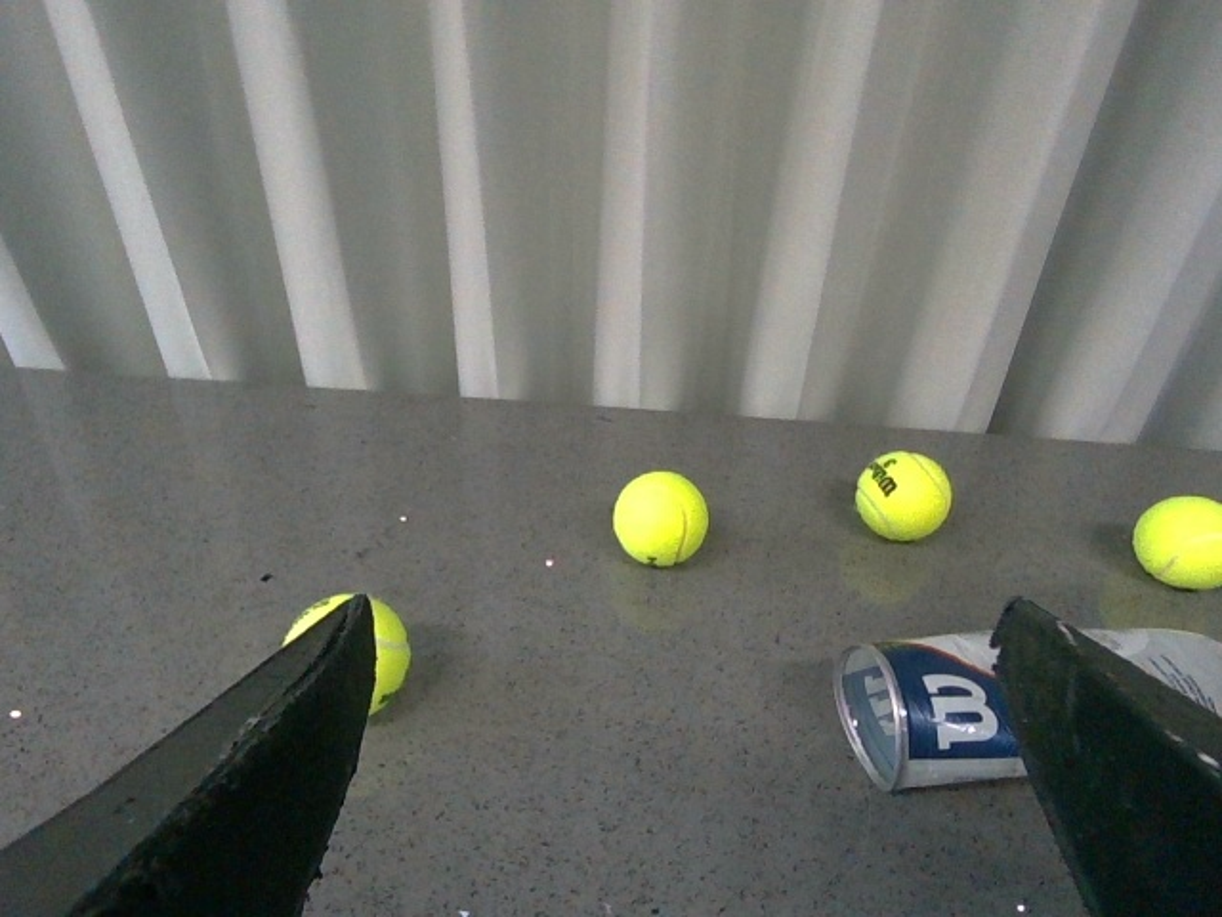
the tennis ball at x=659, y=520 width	6.6 cm
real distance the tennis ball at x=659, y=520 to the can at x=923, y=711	21.0 cm
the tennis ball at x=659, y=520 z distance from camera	52.3 cm
